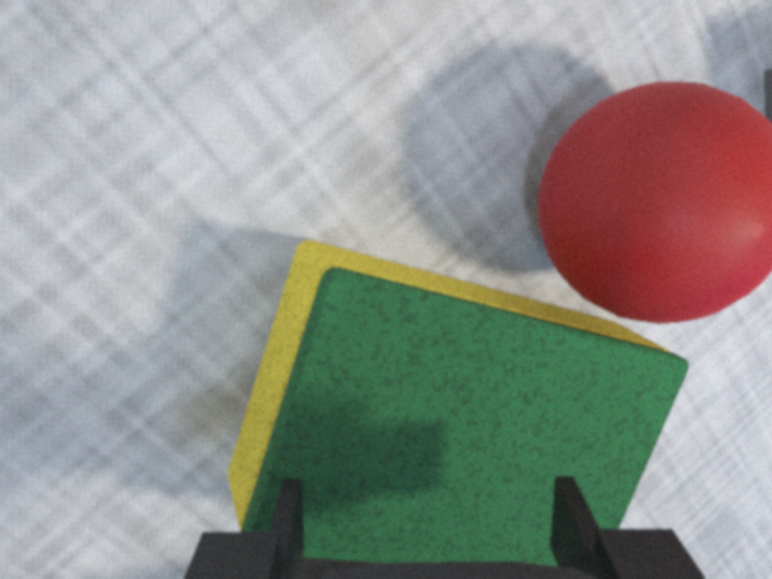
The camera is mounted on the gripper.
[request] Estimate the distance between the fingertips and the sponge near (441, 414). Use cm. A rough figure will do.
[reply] Approx. 2 cm
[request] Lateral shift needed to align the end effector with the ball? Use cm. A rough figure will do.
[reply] Right 5 cm
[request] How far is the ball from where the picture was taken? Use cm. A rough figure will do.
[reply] Approx. 14 cm
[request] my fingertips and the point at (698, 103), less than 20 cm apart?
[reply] Yep
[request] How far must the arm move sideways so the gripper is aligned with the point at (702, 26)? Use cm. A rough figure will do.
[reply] Right 8 cm
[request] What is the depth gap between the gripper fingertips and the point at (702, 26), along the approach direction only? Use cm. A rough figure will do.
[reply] Approx. 7 cm
